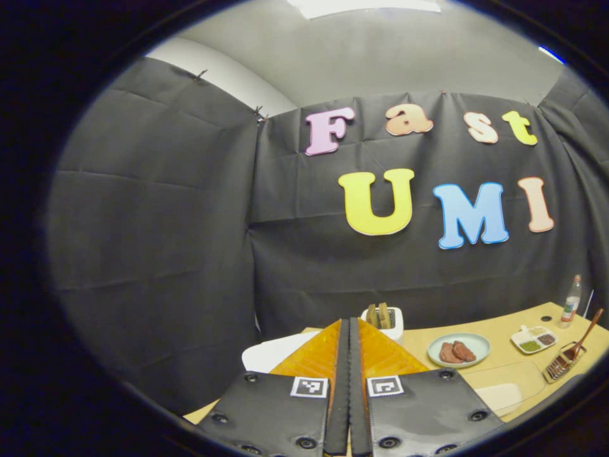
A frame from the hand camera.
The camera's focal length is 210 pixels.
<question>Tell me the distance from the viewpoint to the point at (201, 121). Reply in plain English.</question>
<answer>The estimated depth of the point at (201, 121) from the camera is 86.8 centimetres.</answer>
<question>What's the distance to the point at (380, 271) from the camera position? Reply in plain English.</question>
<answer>The scene depth at the point at (380, 271) is 80.8 centimetres.</answer>
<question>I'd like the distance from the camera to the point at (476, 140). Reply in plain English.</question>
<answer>The point at (476, 140) is at a depth of 66.0 centimetres.</answer>
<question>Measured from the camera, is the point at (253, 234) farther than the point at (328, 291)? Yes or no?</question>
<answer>Yes.</answer>
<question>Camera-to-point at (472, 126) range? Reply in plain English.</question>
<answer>The distance from the camera to the point at (472, 126) is 66.8 centimetres.</answer>
